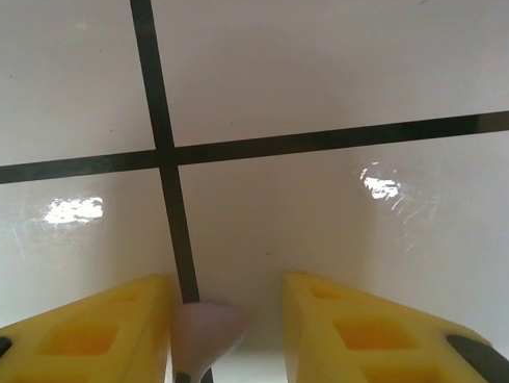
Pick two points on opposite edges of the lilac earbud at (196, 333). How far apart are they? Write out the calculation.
Actual span ≈ 1.4 cm
Edges: (175, 316), (223, 355)
Span in the image = sqrt((223 - 175)^2 + (355 - 316)^2) = 62 px
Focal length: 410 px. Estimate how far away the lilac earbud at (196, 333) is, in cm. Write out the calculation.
Depth = focal length * actual span / span in the image = 410 * 1.4 / 62 = 9.3 cm
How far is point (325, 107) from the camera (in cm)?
8.0
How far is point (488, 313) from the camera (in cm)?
9.1
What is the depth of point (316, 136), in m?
0.082
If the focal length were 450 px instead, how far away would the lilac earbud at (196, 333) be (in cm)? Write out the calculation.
Depth = focal length * actual span / span in the image = 450 * 1.4 / 62 = 10.2 cm
